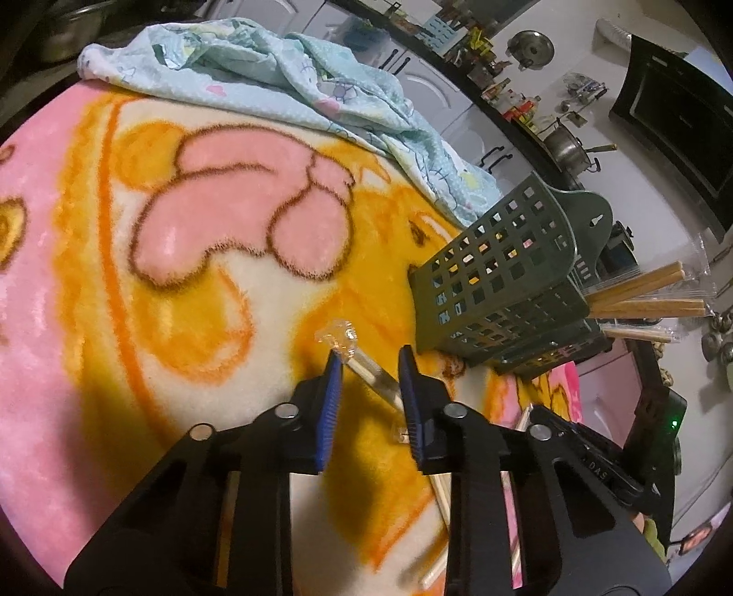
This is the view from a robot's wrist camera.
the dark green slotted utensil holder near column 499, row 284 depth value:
5.8 inches
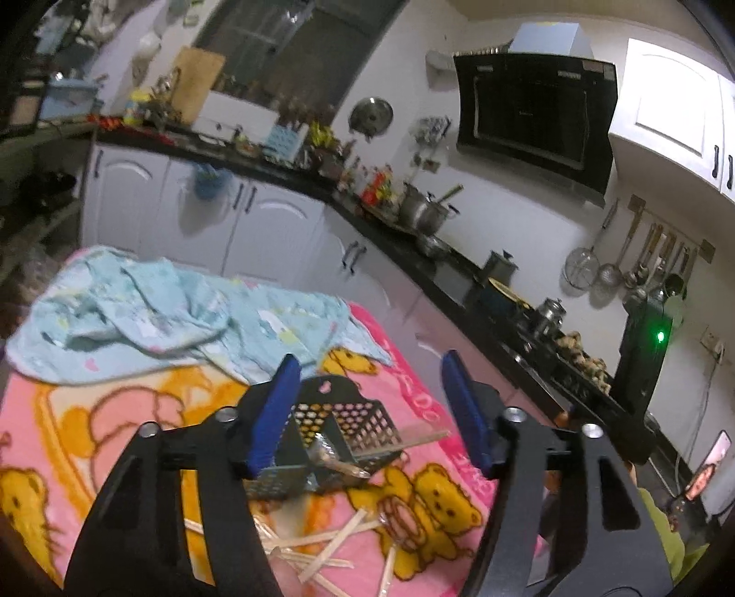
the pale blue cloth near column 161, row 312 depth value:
14.2 inches
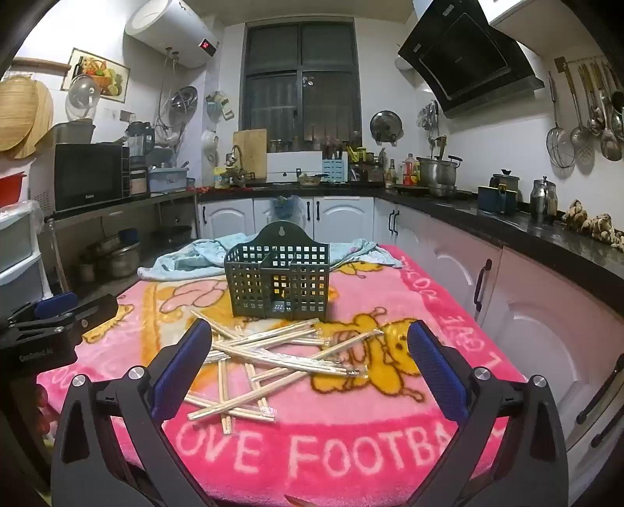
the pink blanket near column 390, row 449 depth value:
6.7 inches
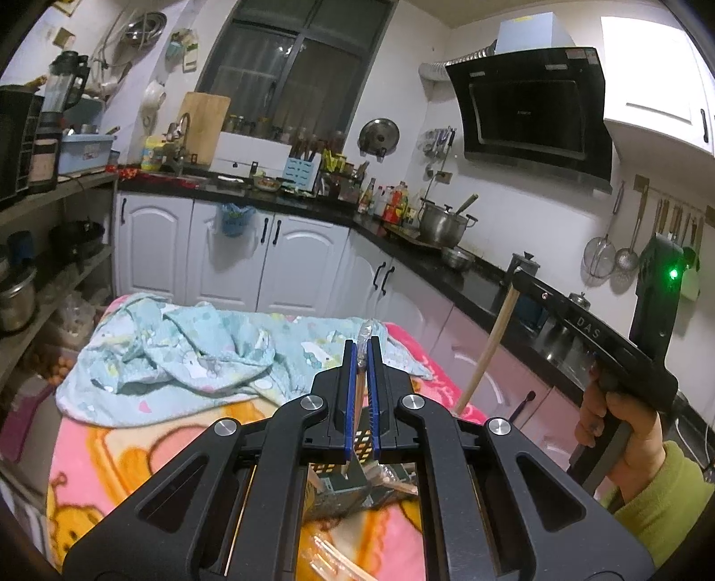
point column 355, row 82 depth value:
64.8 inches
